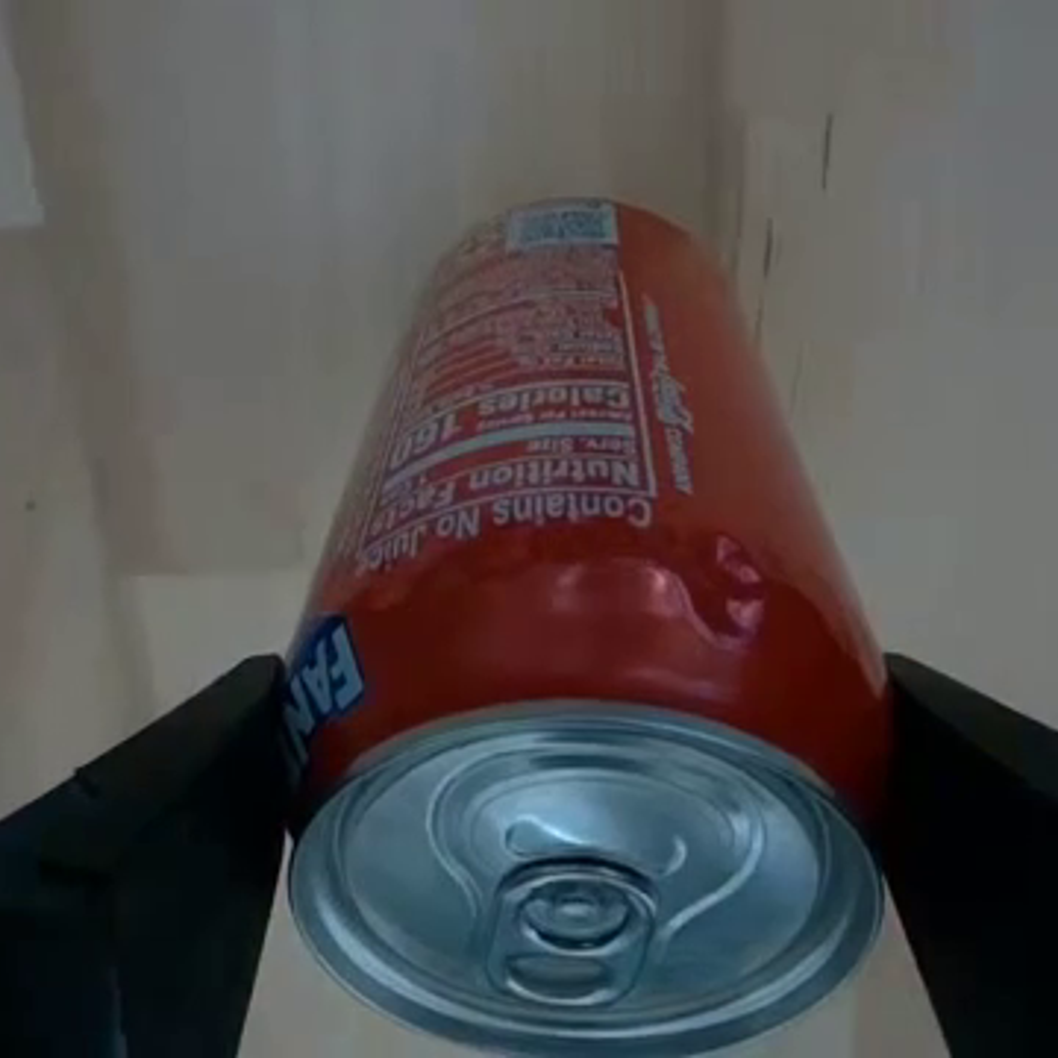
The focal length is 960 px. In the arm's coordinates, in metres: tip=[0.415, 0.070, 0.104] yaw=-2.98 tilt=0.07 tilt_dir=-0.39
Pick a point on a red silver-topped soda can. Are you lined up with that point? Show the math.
Red silver-topped soda can: pixel (586, 709)
Spot straight below the gripper: (562, 699)
Offset right in the image ≈ 0.000 m
Offset up in the image ≈ 0.017 m
Image right, in the arm's axes = (cos(yaw), sin(yaw)) = (cos(-2.98), sin(-2.98)) = (-0.987, -0.161)
Image up, in the arm's axes = (-sin(yaw), cos(yaw)) = (0.161, -0.987)
Move = offset right × image right + offset up × image up = 0.000 × (-0.987, -0.161) + 0.017 × (0.161, -0.987) = (0.003, -0.017) m
New position = tip + move = (0.415, 0.070) + (0.003, -0.017) = (0.418, 0.053) m
Length of the move = √(0.003² + (-0.017)²) = 0.017 m
Lined up (within 0.02 m)? 0.017 < 0.02, so yes
